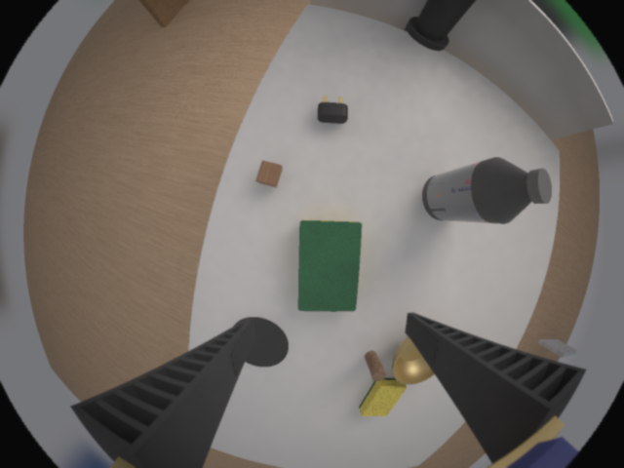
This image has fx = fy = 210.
- Tell me: the bottle at (485, 192) or the spot at pixel (240, 425), which is nearer the camera?
- The bottle at (485, 192).
- I need to know which of the charger at (332, 111) and the coaster at (267, 343) is farther from the camera.
- The coaster.
- Give the 3D distance separating the coaster at (267, 343) and the charger at (332, 111).
- 33.8 cm.
